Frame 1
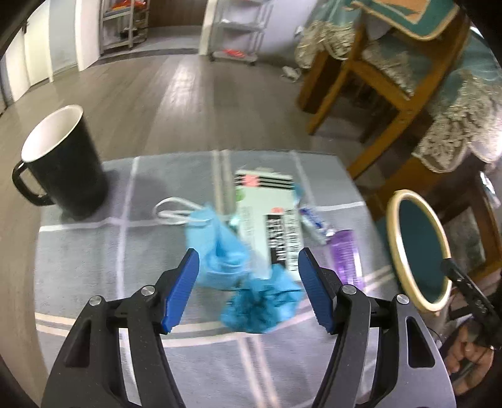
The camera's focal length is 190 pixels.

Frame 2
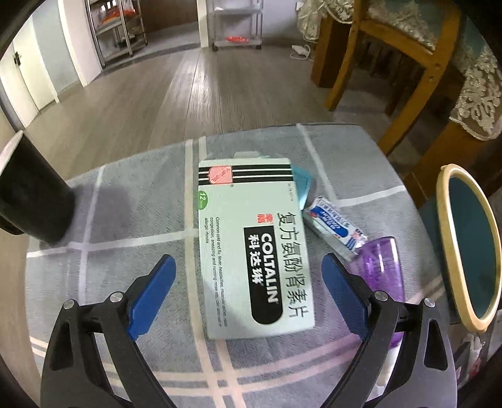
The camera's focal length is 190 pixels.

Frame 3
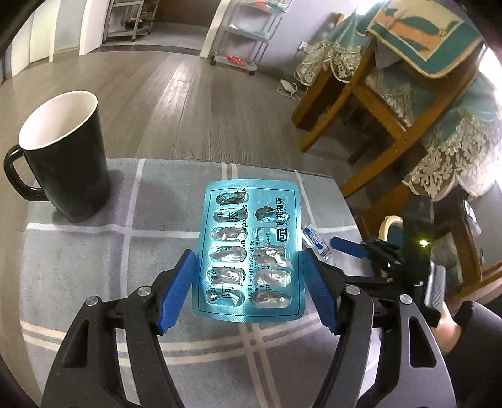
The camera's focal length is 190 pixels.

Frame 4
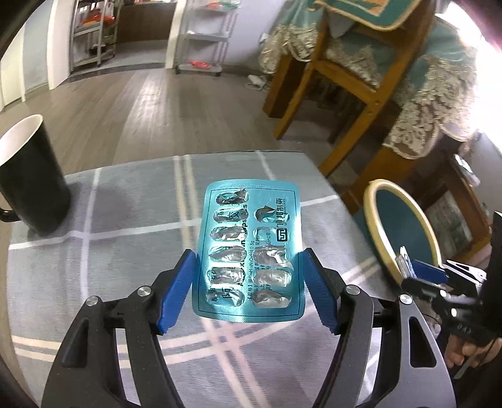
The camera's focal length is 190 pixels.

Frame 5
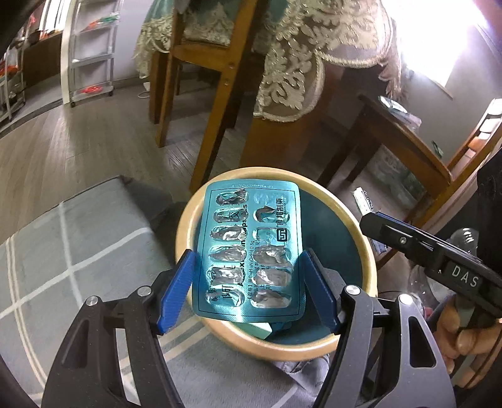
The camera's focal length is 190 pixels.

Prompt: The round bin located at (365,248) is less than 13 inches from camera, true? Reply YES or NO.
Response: YES.

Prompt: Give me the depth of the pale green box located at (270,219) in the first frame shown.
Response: ~8.1 inches.

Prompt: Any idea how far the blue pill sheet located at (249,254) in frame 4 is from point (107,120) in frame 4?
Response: ~34.9 inches.

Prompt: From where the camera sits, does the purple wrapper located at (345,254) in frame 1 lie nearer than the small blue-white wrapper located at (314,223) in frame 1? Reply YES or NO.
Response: YES.

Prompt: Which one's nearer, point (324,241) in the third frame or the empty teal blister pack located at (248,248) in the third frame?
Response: The empty teal blister pack located at (248,248) in the third frame.

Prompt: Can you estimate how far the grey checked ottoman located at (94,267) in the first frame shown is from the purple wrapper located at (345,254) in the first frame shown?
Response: ~11.3 inches.

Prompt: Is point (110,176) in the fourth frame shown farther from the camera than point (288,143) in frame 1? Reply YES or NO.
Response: NO.

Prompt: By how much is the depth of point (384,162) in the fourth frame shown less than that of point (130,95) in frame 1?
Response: 11.1 inches.

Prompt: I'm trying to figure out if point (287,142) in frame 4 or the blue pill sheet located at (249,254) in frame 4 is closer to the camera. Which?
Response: The blue pill sheet located at (249,254) in frame 4.

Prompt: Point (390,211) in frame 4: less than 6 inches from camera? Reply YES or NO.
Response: NO.

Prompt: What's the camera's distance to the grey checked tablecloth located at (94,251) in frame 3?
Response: ~5.7 inches.

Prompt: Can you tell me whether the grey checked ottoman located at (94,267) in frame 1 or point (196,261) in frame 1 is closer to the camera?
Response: Point (196,261) in frame 1.

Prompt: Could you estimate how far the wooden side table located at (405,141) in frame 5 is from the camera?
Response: ~14.8 inches.

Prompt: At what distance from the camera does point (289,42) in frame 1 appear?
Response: ~44.4 inches.

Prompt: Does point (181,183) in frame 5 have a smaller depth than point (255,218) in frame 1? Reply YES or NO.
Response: NO.

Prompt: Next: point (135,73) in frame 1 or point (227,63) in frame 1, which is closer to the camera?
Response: Point (135,73) in frame 1.

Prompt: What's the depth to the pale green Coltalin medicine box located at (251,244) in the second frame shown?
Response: ~4.8 inches.

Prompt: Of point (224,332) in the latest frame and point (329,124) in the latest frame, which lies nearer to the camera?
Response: Point (224,332) in the latest frame.

